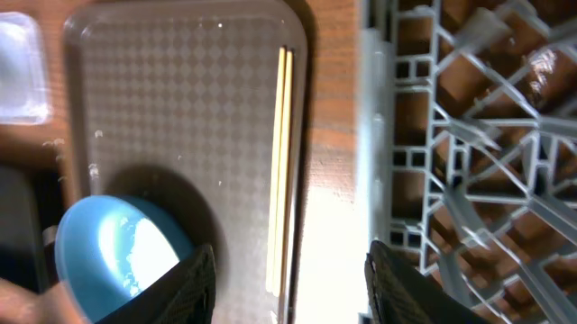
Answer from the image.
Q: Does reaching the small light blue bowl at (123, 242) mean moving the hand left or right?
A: Should be left.
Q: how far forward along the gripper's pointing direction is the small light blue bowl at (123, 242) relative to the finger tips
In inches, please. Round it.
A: It's 9 inches.
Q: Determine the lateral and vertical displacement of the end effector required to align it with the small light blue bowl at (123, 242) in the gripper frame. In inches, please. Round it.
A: Move 8 inches left and 7 inches down.
